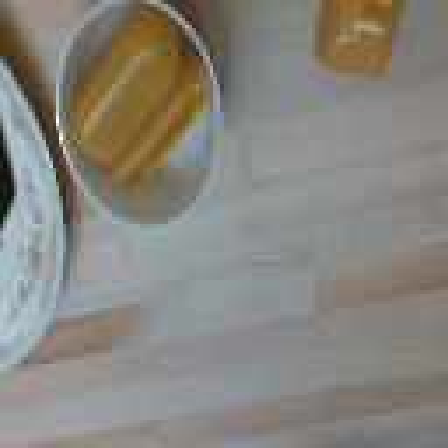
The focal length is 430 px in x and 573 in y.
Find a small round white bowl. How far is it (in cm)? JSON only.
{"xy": [183, 180], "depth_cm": 33.3}
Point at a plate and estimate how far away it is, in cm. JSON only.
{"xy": [33, 232], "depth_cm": 34.6}
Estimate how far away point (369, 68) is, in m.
0.302
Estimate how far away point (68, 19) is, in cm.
30.3
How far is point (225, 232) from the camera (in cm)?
37.4
